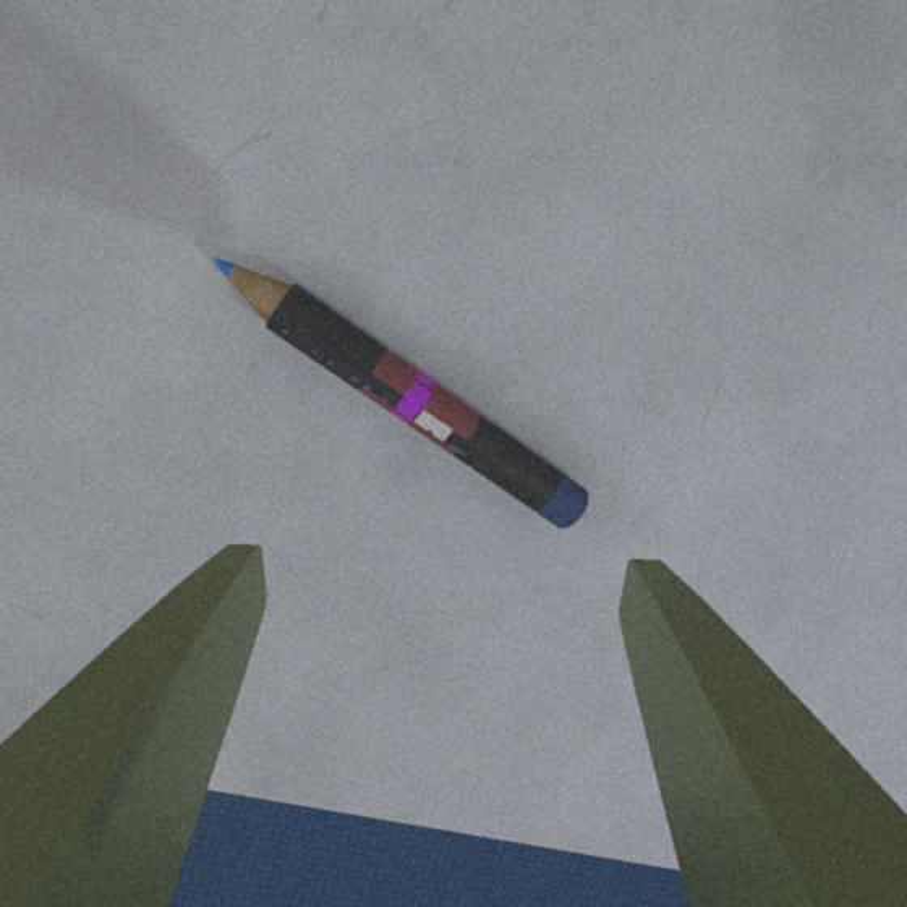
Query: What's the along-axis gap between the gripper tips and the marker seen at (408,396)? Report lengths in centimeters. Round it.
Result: Roughly 8 centimeters.
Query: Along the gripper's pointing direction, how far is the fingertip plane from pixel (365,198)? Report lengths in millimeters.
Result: Roughly 109 millimeters.
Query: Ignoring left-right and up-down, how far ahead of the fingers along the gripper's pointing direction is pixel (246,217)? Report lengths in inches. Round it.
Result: Roughly 4 inches.
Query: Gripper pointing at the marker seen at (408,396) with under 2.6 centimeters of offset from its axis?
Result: Yes.
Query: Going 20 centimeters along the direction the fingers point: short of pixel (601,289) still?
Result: No.
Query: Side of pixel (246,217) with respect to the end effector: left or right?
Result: Left.
